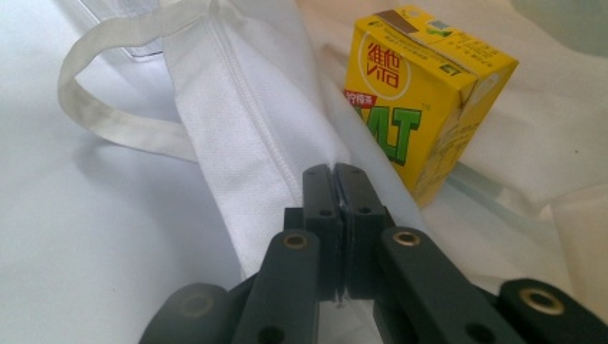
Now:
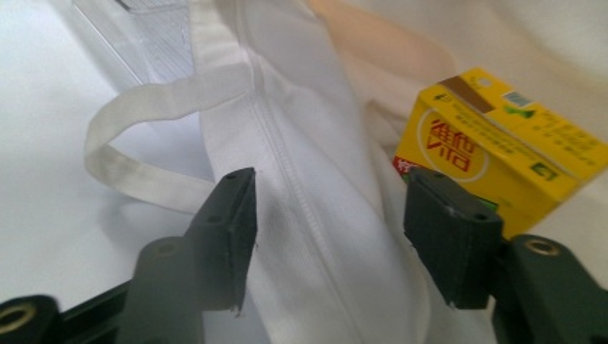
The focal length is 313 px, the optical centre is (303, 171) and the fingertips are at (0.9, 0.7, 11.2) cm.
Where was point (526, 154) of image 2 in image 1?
[438, 59]
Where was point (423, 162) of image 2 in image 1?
[365, 89]
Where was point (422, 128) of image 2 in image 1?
[361, 55]
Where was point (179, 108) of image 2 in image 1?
[144, 35]
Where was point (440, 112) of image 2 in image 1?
[372, 34]
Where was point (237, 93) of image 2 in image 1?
[195, 18]
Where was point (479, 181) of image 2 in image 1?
[406, 93]
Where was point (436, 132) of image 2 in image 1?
[372, 56]
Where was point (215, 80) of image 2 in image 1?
[176, 10]
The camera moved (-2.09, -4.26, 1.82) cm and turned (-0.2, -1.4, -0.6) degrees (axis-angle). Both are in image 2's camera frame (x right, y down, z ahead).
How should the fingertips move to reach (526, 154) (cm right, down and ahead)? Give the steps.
Same point in image 1: (438, 59)
Lens distortion: small
With the camera's turn undone = (438, 59) rotated by (0.2, 1.4, 0.6) degrees = (449, 58)
Shift in y = 58 - 154 = -96 px
Pixels from centre = 58 - 171 = -113 px
Depth = (focal length * move down - pixels from centre * move ahead) / shift = (313 * (-4.26) - (-113) * 1.82) / (-96) = (-1333.38 - (-205.66)) / (-96) = -1127.72 / (-96) = 11.7 cm
Right of the camera: about 8.5 cm
Down from the camera: about -0.7 cm
From the fingertips = (right, down, depth) - fingertips = (8.5, -0.7, 11.7) - (0.9, 0.7, 11.2) = (7.6, -1.4, 0.5) cm
Would the fingertips close on that exact spot? no
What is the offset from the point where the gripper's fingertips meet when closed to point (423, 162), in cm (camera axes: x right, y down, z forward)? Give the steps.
Same point in image 1: (365, 89)
Lens distortion: small
With the camera's turn undone = (365, 89) rotated by (0.2, 1.4, 0.6) degrees = (374, 88)
Shift in y = 88 - 162 = -74 px
Pixels from centre = 88 - 171 = -83 px
Depth = (focal length * move down - pixels from centre * move ahead) / shift = (313 * (-4.26) - (-83) * 1.82) / (-74) = (-1333.38 - (-151.06)) / (-74) = -1182.32 / (-74) = 16.0 cm
Right of the camera = (x - centre x) * depth / focal length = (423 - 303) * 16.0 / 313 = 6.1 cm
Down from the camera = (y - centre y) * depth / focal length = (162 - 171) * 16.0 / 313 = -0.5 cm
From the fingertips = (right, down, depth) - fingertips = (6.1, -0.5, 16.0) - (0.9, 0.7, 11.2) = (5.2, -1.2, 4.8) cm
Would the fingertips close on that exact spot? no
